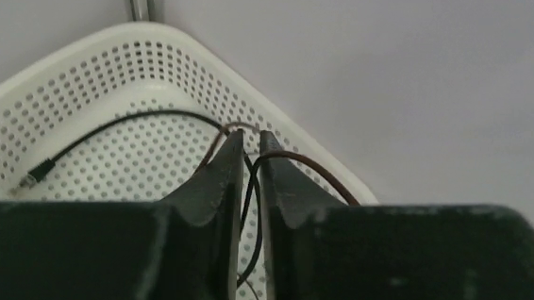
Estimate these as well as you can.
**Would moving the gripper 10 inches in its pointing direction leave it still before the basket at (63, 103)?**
No

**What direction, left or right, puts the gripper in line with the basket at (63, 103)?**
Left

